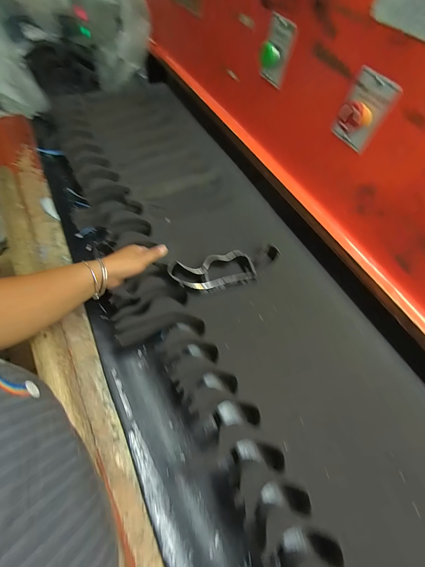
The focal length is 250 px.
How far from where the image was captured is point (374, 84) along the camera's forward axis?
1.092 ft

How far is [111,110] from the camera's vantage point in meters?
0.696

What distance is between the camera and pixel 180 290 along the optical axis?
0.461m

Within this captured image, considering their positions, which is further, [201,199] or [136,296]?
[201,199]

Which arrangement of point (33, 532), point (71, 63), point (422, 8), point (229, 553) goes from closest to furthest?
point (33, 532) < point (422, 8) < point (229, 553) < point (71, 63)

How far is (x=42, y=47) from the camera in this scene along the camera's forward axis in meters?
0.713

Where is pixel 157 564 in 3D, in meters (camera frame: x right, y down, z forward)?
(-0.074, 0.368, 0.354)

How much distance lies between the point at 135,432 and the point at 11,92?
1430 mm

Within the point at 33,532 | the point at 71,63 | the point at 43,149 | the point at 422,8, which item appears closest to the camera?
the point at 33,532

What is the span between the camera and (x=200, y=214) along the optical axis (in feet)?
1.785

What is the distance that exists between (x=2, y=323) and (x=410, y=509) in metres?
0.601

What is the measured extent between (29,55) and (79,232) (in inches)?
26.03

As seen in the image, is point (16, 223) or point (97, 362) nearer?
point (97, 362)

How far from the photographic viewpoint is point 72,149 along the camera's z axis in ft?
1.973

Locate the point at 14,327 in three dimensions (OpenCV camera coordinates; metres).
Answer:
(-0.276, 0.058, 0.352)

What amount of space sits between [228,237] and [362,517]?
0.526m

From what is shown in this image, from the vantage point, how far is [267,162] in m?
0.563

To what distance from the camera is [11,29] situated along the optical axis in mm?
667

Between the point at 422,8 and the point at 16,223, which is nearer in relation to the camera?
the point at 422,8

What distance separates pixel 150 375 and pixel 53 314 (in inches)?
7.77

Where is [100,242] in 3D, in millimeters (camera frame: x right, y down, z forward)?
(-267, -99, 590)

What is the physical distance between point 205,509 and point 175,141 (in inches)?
29.68

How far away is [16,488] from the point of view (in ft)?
0.596
